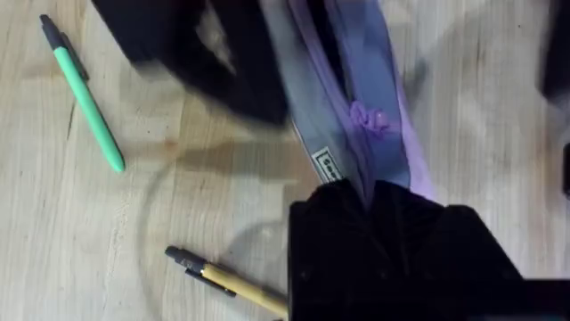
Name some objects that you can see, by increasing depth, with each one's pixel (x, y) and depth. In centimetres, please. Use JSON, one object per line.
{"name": "yellow pen", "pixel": [197, 267], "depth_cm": 25.0}
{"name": "green pen", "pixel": [76, 75], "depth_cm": 26.3}

